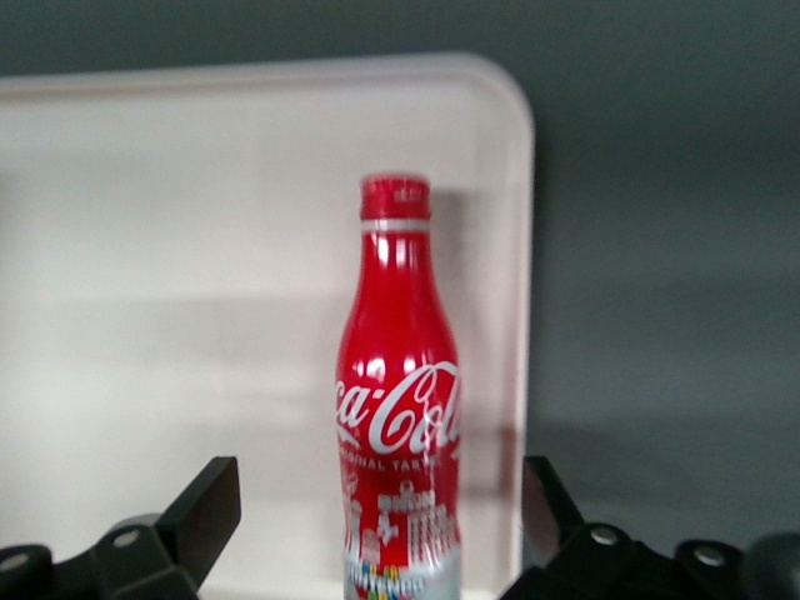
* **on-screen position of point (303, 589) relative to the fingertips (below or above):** below
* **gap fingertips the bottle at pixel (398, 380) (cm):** 4
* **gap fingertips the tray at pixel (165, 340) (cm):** 16
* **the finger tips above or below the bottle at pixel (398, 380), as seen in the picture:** below
